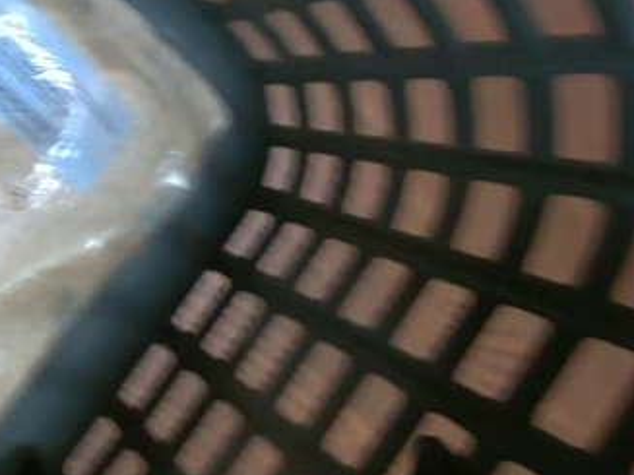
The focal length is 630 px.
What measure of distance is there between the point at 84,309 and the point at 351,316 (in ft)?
0.359

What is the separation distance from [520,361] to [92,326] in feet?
0.521

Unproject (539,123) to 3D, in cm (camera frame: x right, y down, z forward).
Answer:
(5.5, -2.9, 17.3)

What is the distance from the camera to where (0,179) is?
0.595ft

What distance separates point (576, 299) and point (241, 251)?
12.3 centimetres

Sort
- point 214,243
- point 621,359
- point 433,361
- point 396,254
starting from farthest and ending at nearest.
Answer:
point 214,243
point 396,254
point 433,361
point 621,359

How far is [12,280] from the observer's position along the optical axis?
193 mm

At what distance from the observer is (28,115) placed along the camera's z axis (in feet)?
0.599

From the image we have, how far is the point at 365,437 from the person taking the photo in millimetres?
178

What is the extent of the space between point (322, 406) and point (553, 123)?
99mm

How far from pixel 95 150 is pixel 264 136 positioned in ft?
0.243

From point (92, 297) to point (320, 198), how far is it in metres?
0.098

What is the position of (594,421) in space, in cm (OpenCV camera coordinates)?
(6.1, 4.1, 15.2)

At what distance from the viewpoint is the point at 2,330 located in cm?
19.7

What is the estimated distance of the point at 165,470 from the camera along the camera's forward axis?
0.208 meters

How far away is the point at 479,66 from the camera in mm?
175

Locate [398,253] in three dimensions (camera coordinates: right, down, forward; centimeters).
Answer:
(2.4, 0.5, 20.5)

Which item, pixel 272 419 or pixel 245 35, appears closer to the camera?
pixel 272 419

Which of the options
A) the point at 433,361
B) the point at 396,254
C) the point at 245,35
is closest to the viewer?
the point at 433,361

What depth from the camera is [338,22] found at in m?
0.193

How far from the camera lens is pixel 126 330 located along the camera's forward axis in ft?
0.816

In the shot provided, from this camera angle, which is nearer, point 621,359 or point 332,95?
point 621,359

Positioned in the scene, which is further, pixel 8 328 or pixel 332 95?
pixel 332 95
